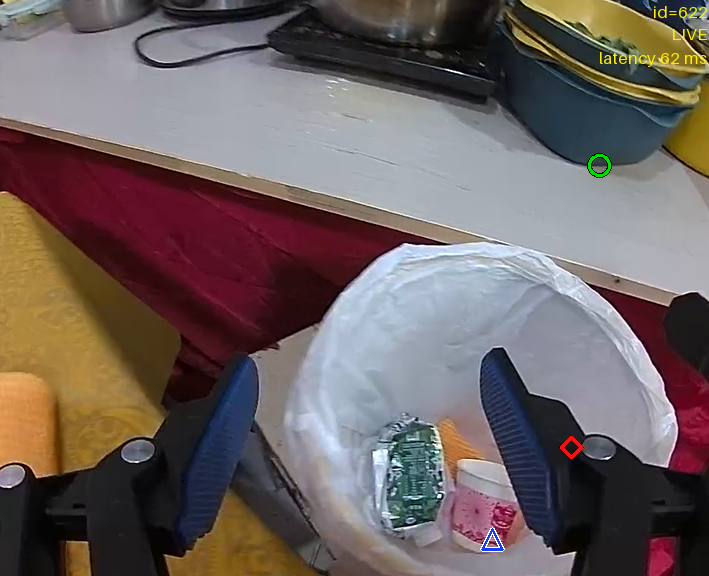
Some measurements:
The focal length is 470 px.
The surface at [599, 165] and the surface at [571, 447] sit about 442 mm from each other.
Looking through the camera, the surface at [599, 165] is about 431 mm away.
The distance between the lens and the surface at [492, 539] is 381 mm.
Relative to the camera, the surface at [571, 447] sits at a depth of 79 mm.
